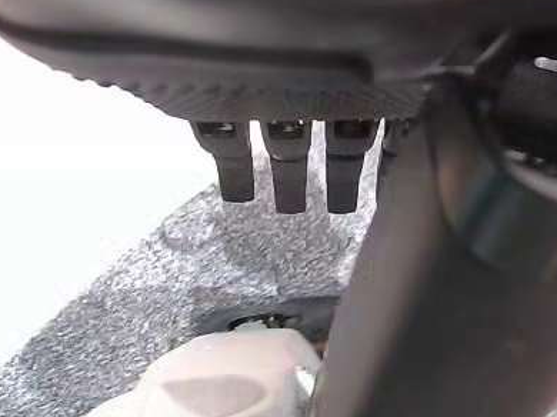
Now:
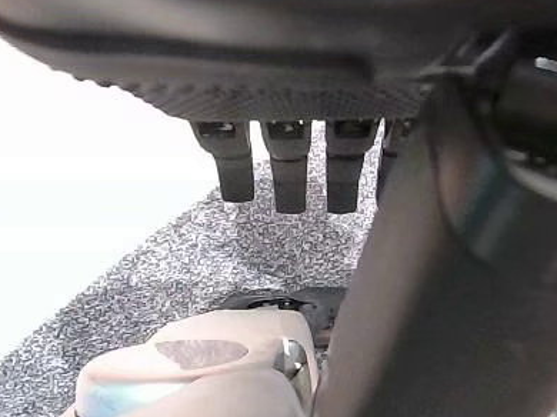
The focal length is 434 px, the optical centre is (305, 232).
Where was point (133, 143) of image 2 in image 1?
[99, 157]
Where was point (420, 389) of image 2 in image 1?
on the gripper
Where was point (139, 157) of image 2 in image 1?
[106, 172]
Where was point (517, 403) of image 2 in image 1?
on the gripper
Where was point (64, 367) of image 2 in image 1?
[41, 399]
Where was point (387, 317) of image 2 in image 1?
on the gripper
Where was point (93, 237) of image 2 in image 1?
[63, 260]
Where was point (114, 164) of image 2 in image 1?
[81, 181]
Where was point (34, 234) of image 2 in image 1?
[0, 261]
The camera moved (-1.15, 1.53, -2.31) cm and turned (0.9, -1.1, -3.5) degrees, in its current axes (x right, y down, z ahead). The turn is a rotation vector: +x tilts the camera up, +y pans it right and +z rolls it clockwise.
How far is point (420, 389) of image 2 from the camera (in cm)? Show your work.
Match in image 1: it moves with the camera, so can't triangulate
Depth by eye: about 6.4 cm
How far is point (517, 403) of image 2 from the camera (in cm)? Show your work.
Match in image 1: it moves with the camera, so can't triangulate
Depth by eye: about 6.2 cm
